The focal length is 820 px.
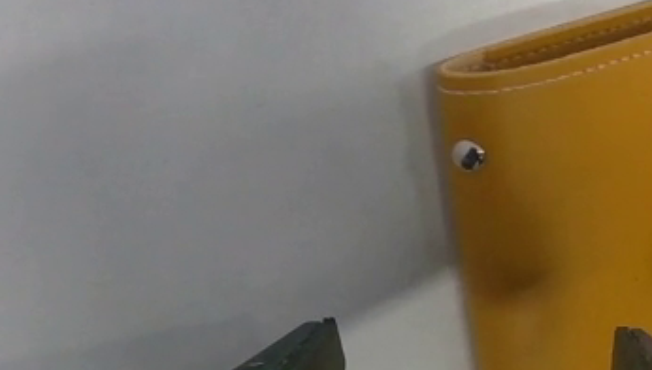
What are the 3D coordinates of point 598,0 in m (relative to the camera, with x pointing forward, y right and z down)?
(0.168, 0.057, -0.039)

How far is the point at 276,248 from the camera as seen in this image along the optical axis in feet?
0.521

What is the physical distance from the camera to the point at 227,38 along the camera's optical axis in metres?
0.144

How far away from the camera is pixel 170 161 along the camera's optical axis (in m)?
0.147

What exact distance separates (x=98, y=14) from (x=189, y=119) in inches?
0.83

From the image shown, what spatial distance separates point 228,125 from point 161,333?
4.0 cm

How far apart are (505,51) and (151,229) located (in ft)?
0.242

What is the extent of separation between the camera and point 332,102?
154 mm

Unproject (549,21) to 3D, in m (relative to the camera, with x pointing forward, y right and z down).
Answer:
(0.166, 0.046, -0.034)

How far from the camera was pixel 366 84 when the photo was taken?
155 millimetres

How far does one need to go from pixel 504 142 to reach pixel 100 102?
6.9cm

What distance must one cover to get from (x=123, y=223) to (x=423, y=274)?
60mm

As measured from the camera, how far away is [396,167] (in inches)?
6.40

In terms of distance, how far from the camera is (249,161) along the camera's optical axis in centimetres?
15.2

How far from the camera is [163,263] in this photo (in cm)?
15.2

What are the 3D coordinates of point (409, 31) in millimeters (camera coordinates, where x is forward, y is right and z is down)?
(155, 16, -29)

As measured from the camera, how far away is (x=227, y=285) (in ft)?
0.517

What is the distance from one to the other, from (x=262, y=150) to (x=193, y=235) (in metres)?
0.019
